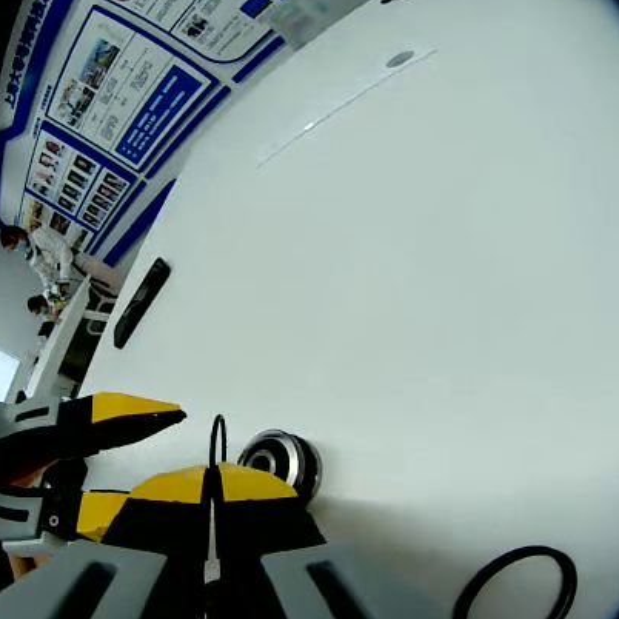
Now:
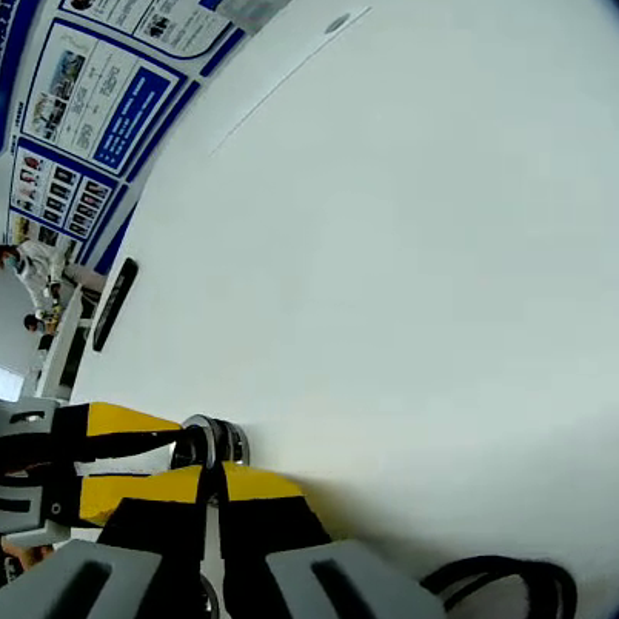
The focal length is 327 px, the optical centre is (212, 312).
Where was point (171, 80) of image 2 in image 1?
[203, 82]
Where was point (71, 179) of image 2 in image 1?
[90, 169]
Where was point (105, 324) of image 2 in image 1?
[129, 320]
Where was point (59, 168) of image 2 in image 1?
[79, 156]
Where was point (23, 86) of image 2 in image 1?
[54, 70]
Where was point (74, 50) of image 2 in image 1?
[109, 39]
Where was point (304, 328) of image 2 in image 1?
[375, 358]
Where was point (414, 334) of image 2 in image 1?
[476, 374]
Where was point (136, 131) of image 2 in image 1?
[161, 129]
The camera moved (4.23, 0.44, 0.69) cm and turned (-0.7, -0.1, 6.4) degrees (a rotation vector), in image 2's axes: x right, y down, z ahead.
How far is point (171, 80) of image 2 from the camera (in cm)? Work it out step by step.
Same point in image 1: (203, 82)
Lens distortion: too large to triangulate
Estimated depth: about 179.0 cm
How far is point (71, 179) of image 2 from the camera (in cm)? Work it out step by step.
Same point in image 1: (90, 169)
Lens distortion: too large to triangulate
Estimated depth: about 264.5 cm
